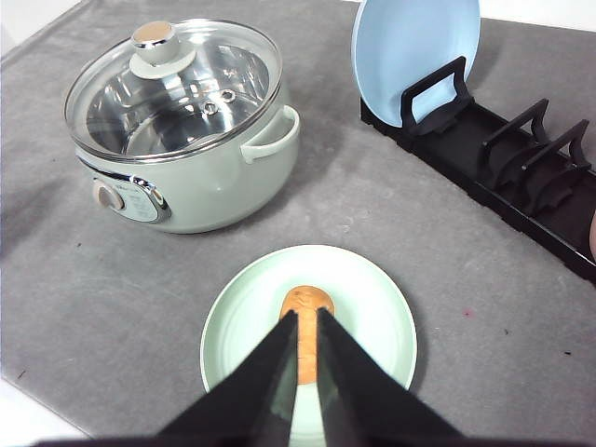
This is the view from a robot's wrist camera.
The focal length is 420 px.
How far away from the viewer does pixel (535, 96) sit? 0.58m
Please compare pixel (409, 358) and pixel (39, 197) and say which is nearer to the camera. pixel (409, 358)
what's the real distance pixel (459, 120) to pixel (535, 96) 0.12m
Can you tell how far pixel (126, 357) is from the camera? 0.43m
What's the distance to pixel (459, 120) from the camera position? 0.56m
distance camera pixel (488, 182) 0.48m
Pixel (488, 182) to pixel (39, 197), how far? 0.58m
